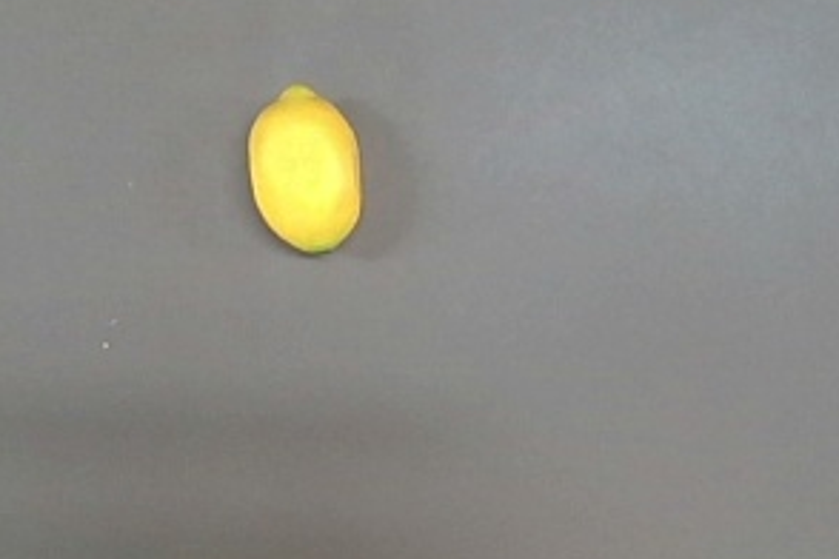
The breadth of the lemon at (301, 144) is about 2.3 inches.
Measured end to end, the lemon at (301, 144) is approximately 3.5 inches.
